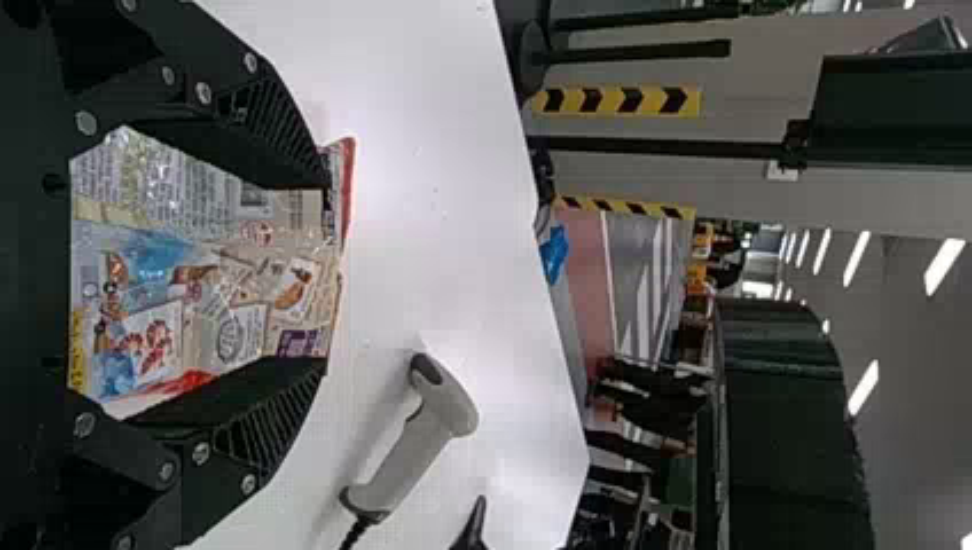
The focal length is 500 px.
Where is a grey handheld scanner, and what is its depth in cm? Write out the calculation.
Location: (443, 420)
Opposite edges: (375, 522), (452, 376)
Span in pixels = √((452 - 375)² + (522 - 376)²) = 165 px
Actual span ≈ 14.7 cm
Distance from the camera = focal length × actual span / span in pixels = 500 × 14.7 / 165 = 44.5 cm
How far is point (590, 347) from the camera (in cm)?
441.8
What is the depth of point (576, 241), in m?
3.499
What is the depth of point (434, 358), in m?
0.527
